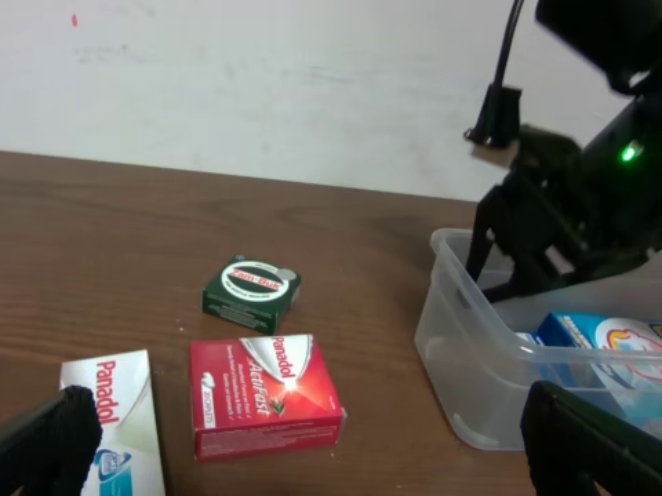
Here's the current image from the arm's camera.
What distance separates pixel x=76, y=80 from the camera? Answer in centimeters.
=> 51.9 cm.
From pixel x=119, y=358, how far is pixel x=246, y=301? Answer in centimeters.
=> 10.6 cm.
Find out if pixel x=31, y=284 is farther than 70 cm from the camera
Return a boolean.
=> False
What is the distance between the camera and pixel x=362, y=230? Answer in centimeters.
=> 53.3 cm.
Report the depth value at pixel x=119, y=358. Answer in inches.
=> 10.6 in.
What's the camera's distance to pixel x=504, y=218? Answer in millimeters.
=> 276 mm.
